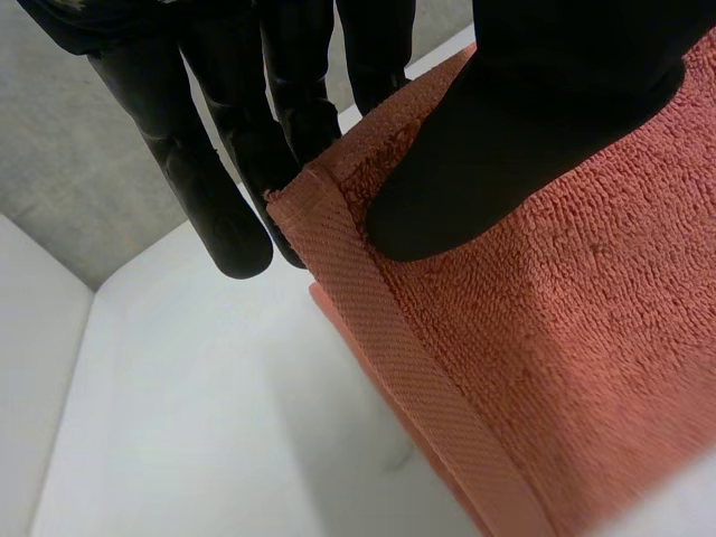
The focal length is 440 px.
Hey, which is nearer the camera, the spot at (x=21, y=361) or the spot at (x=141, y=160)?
The spot at (x=21, y=361) sits closer.
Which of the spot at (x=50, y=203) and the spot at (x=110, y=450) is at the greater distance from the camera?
The spot at (x=50, y=203) is the farther one.
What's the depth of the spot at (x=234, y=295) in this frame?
0.441 m or so.
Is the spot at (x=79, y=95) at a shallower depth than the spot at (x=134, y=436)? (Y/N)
N
